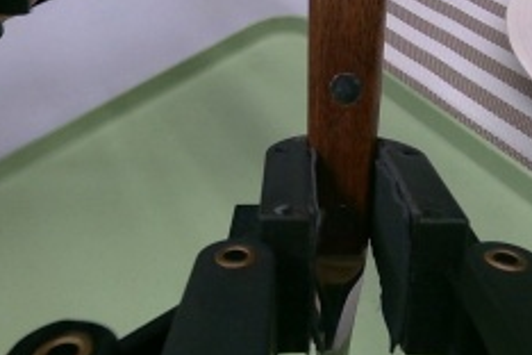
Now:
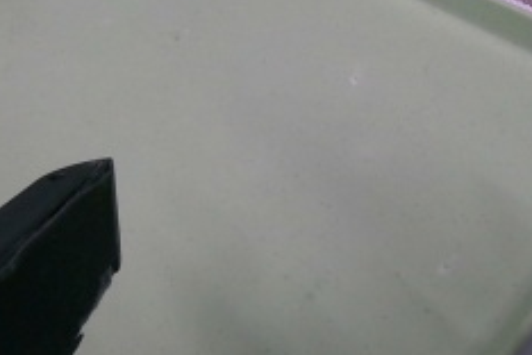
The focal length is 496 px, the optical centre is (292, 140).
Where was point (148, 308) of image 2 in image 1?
out of view
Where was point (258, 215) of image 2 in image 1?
out of view
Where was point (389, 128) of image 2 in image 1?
out of view
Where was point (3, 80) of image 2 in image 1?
hidden
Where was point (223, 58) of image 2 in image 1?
hidden
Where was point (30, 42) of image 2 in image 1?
hidden
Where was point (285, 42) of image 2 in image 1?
hidden
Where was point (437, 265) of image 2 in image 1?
out of view
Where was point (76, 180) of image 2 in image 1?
on the gripper
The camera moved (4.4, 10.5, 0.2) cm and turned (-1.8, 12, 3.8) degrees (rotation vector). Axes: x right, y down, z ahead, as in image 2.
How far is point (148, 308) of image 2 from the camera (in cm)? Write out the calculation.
In image 1: out of view, so can't triangulate
Depth ≈ 13.5 cm
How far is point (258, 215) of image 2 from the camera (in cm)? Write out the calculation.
In image 1: out of view, so can't triangulate
Depth ≈ 15.1 cm
